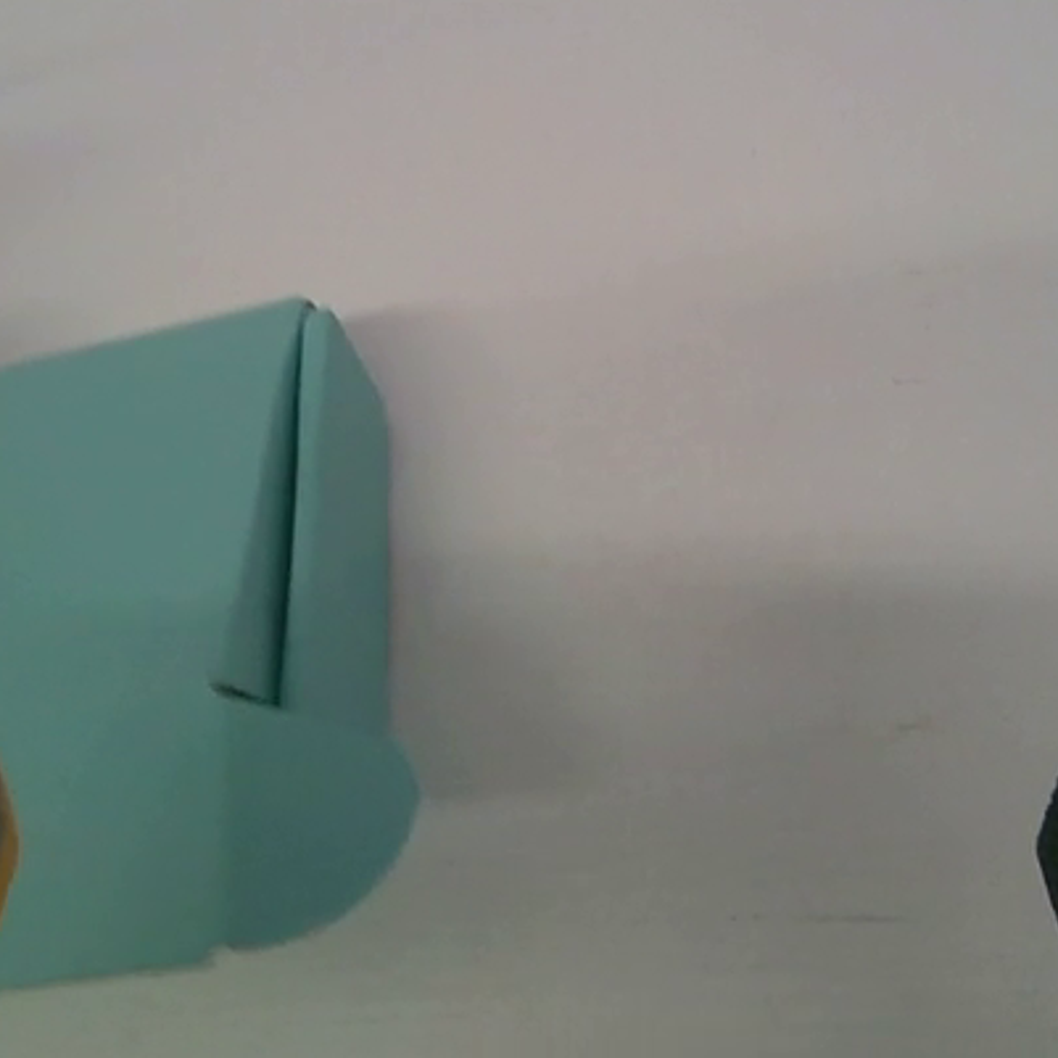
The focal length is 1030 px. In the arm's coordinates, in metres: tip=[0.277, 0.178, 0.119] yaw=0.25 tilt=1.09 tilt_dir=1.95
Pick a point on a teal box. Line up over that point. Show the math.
Teal box: pixel (96, 563)
Going straight down, the gripper lands at: (679, 977)
Gap right in the image ≈ -0.102 m
Gap up in the image ≈ 0.069 m
Image right, in the arm's axes = (cos(yaw), sin(yaw)) = (cos(0.25), sin(0.25)) = (0.969, 0.247)
Image up, in the arm's axes = (-sin(yaw), cos(yaw)) = (-0.247, 0.969)
Move = gap right × image right + gap up × image up = -0.102 × (0.969, 0.247) + 0.069 × (-0.247, 0.969) = (-0.116, 0.042) m
New position = tip + move = (0.277, 0.178) + (-0.116, 0.042) = (0.161, 0.220) m
Distance to move = √((-0.116)² + 0.042²) = 0.123 m
Lined up before moving (within 0.02 m)? 0.123 ≥ 0.02, so no
